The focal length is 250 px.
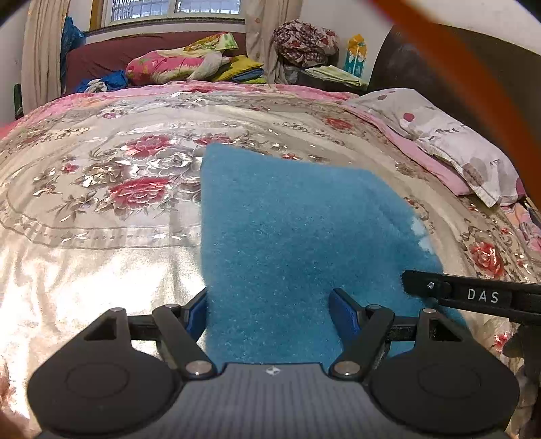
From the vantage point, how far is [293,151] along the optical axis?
0.49 m

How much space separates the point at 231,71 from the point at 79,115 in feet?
4.11

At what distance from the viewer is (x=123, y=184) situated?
309mm

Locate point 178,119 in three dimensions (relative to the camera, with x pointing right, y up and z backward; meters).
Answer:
(-0.230, 0.283, -0.539)

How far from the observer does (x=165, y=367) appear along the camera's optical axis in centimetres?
5.6

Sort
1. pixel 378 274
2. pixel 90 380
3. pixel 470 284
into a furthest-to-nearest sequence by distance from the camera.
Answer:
pixel 378 274
pixel 470 284
pixel 90 380

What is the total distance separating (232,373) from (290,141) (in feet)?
1.74

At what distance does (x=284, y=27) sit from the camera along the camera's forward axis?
4.747ft

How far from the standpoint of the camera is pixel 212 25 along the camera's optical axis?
1.50 metres

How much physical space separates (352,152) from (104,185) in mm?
516

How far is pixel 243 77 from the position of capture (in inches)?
59.36

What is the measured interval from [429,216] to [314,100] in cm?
78.6

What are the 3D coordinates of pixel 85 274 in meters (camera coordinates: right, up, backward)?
(-0.177, -0.038, -0.190)

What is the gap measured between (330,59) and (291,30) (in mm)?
424

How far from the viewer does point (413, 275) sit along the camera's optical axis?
19.3 cm

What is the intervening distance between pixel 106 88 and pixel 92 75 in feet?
1.46

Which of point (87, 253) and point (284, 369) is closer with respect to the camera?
point (284, 369)

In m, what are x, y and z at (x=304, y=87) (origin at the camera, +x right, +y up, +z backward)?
(0.168, 0.781, -1.165)

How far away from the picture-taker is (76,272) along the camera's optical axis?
188 millimetres

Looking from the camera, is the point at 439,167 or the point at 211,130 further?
the point at 439,167

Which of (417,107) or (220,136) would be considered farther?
(417,107)

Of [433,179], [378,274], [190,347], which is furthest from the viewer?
[433,179]

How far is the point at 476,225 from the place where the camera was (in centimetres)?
40.9
